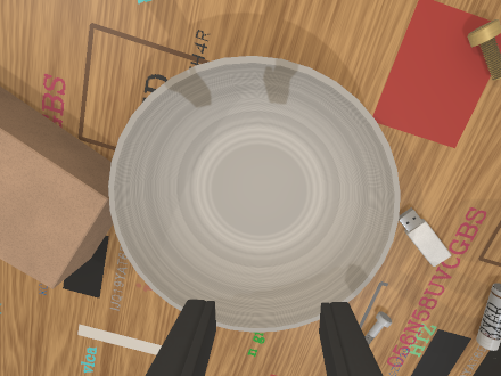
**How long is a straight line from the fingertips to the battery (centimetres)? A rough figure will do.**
My estimate: 22 cm.

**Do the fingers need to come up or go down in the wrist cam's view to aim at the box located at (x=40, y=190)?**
Go up to aim at the box.

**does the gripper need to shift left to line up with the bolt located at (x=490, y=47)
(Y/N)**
N

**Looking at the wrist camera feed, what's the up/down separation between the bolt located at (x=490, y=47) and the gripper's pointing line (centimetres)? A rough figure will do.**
Move 9 cm up.

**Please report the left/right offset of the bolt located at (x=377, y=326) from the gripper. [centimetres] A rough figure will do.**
8 cm right to line up with the bolt located at (x=377, y=326).

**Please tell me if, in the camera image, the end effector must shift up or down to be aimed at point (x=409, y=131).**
Nudge it up.

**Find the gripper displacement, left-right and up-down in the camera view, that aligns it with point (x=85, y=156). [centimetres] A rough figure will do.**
It needs 12 cm left and 3 cm up.

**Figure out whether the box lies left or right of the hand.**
Looks like left.

